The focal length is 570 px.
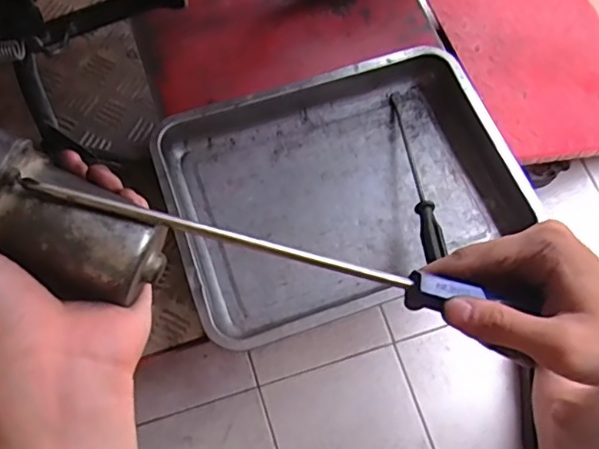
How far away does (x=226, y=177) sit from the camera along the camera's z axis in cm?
69.1

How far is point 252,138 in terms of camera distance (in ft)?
2.34

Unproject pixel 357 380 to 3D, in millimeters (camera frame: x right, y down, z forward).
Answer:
(79, 215, 798)

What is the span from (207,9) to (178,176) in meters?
0.24

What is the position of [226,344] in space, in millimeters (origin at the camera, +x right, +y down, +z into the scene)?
(-74, 120, 576)

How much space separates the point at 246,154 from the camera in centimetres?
70.4

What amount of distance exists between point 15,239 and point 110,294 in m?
0.05

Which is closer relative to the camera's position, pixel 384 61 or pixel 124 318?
pixel 124 318

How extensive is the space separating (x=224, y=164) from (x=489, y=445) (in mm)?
513

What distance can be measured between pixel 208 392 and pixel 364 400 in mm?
212

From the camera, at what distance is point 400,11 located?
31.18 inches

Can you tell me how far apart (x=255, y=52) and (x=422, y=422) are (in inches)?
21.34

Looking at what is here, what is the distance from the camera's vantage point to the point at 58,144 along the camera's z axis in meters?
0.67

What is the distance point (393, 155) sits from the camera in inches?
28.00

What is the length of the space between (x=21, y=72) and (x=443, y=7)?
0.56 meters

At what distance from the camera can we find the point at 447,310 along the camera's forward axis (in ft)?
0.96

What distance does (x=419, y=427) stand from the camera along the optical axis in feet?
2.56

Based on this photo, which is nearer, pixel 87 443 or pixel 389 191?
pixel 87 443

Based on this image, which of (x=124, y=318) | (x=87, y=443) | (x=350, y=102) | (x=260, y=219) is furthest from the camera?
(x=350, y=102)

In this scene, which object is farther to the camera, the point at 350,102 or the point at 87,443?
the point at 350,102

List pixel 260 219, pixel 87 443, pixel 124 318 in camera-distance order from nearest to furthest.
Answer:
pixel 87 443, pixel 124 318, pixel 260 219

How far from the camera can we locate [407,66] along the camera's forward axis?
74.3cm

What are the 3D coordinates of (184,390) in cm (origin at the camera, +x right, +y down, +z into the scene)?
(-15.6, 22.6, 77.6)
